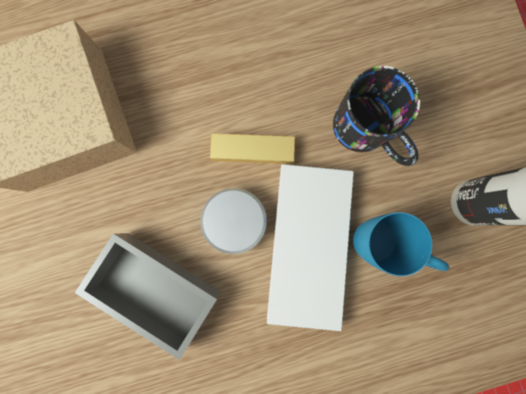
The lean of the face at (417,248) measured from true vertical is 2 deg.
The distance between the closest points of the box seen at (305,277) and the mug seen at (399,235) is 10 mm.
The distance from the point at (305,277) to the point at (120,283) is 245 mm.
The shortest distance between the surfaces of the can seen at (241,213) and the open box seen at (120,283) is 48 mm.
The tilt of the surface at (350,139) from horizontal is 89 deg.
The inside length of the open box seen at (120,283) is 136 mm.
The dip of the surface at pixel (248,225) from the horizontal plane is 0 deg.
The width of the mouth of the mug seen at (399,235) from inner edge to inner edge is 68 mm.
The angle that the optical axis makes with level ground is 85 deg.
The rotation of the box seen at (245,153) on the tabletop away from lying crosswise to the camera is 2 deg.
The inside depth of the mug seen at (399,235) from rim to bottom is 93 mm.
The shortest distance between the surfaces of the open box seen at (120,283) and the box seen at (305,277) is 64 mm.
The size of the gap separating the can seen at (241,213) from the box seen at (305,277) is 13 mm.
